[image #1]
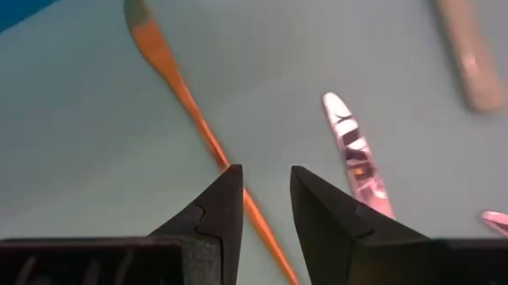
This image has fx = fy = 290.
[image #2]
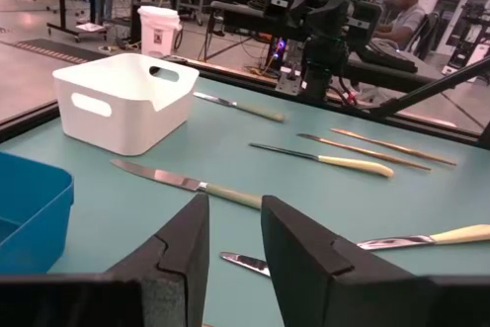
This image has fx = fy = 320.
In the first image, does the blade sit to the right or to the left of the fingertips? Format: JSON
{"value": "right"}
